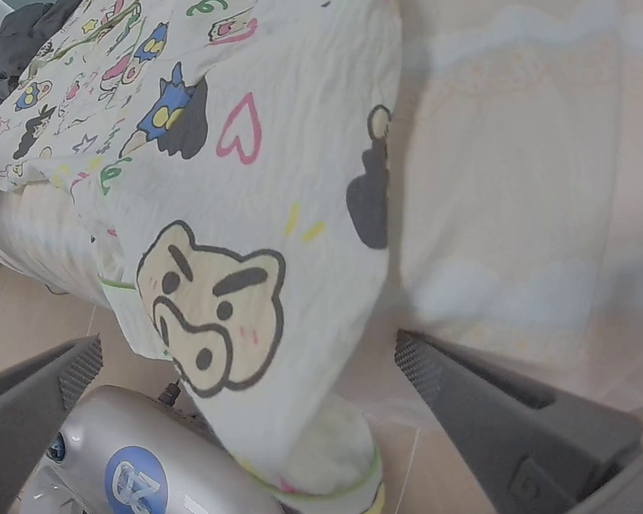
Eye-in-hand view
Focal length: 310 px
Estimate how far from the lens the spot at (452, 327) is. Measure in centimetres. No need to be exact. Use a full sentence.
In camera coordinates, the spot at (452, 327) has a depth of 8 centimetres.
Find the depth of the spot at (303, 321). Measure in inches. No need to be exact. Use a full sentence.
The camera is separated from the spot at (303, 321) by 3 inches.
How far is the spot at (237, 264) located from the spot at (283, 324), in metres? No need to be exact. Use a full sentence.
The Euclidean distance from the spot at (237, 264) to the spot at (283, 324) measures 0.02 metres.
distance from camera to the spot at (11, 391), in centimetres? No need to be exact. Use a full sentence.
In camera coordinates, the spot at (11, 391) has a depth of 4 centimetres.
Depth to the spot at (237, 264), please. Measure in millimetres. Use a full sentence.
Seen from the camera, the spot at (237, 264) lies at a depth of 80 millimetres.
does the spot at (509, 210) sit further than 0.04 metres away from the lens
yes
